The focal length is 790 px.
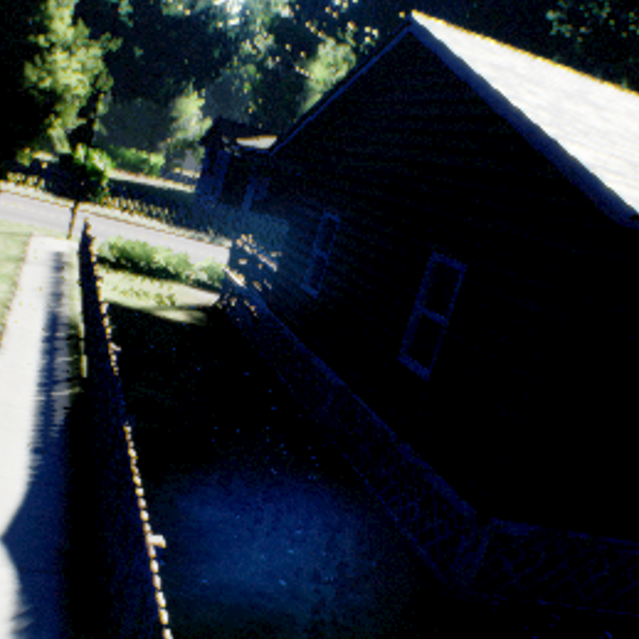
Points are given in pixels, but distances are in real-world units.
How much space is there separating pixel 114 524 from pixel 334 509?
4.11 meters

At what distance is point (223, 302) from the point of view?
2254 centimetres

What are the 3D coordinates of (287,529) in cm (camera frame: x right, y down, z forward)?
(-42, 258, 939)

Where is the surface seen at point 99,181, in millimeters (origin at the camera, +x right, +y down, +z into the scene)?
(-11039, -6691, 39057)

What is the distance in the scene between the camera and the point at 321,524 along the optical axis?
985 cm

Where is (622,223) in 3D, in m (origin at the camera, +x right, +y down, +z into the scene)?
(2.54, -0.78, 7.01)

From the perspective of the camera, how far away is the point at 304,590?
8.06 m

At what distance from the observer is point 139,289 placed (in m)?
21.3

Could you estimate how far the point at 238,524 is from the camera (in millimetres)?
9109

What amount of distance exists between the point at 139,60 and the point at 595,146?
47.3 m

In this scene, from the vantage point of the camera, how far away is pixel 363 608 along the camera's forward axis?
8081 millimetres

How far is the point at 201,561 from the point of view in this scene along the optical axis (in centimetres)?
799

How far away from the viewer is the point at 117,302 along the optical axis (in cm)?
1910

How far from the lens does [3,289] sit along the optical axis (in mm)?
16494
